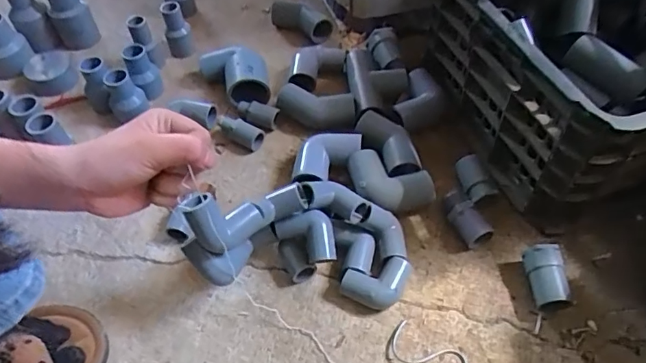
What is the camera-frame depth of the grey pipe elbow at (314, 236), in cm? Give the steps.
Edge pixels: (276, 236), (334, 236)
Physical size parallel to the image plane ≈ 6.0 cm
Apparent size = 334 - 276 = 58 px
Focal length ≈ 490 px
Distance from the camera = focal length · physical size / apparent size = 490 · 6.0 / 58 = 50.7 cm
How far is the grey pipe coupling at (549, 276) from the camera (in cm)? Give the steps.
Edge pixels: (539, 243), (554, 309)
Physical size parallel to the image plane ≈ 6.7 cm
Apparent size = √((554 - 539)² + (309 - 243)²) = 68 px
Distance from the camera = focal length · physical size / apparent size = 490 · 6.7 / 68 = 48.3 cm
